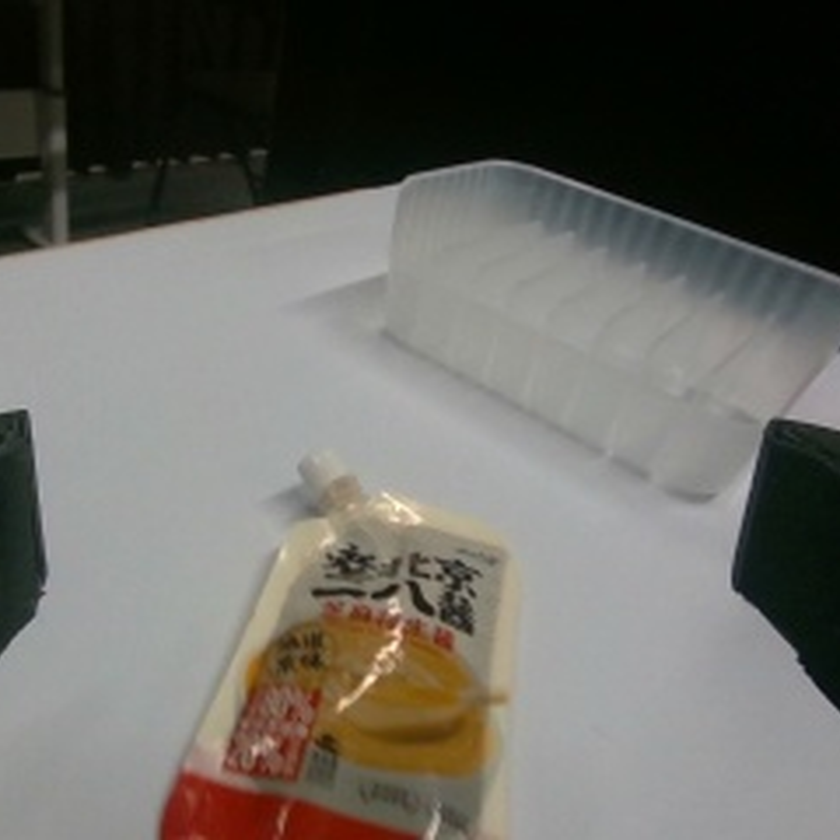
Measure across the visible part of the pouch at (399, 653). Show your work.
Physical size ≈ 9.7 cm
Edges: (236, 647), (512, 658)
Size in pixels = √((512 − 236)² + (658 − 647)²) = 276 px
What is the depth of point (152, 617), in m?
0.27
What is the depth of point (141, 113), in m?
2.53
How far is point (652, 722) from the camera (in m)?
0.26
